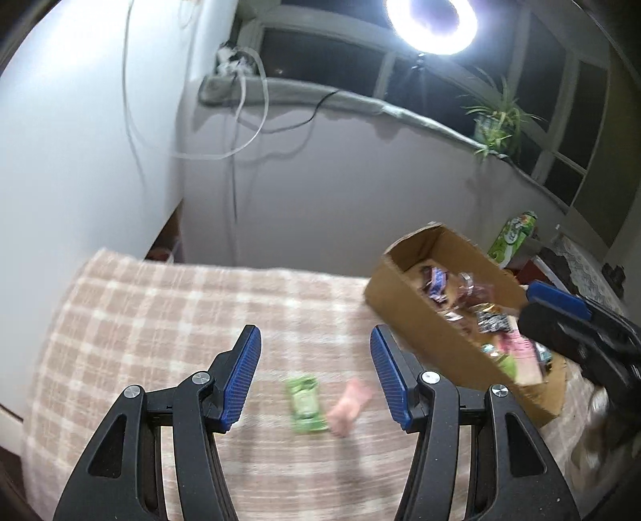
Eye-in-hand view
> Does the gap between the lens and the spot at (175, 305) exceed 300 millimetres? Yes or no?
no
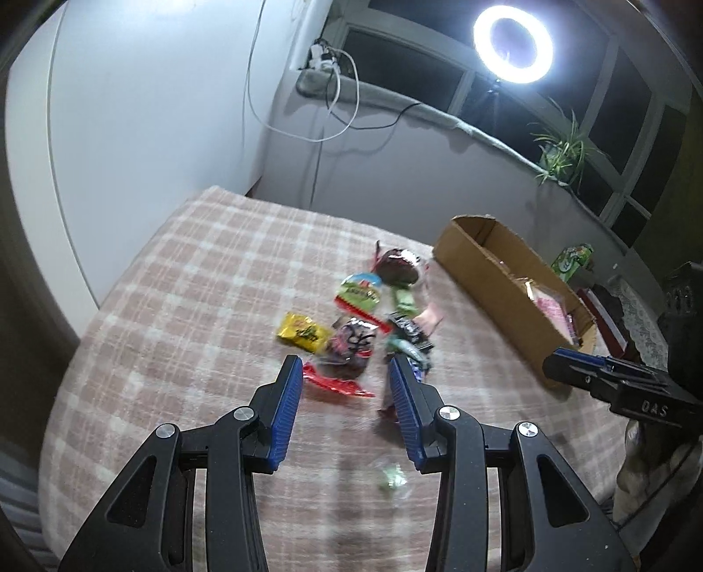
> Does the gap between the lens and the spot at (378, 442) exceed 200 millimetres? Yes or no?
no
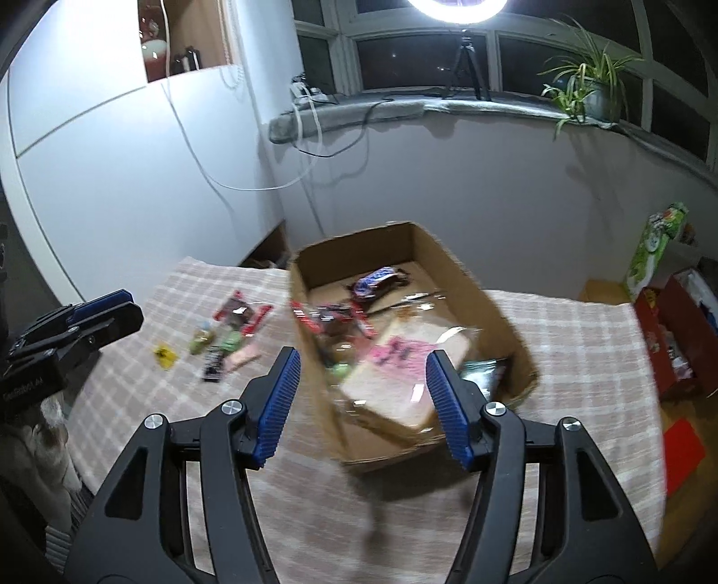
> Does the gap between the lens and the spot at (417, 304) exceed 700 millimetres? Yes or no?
no
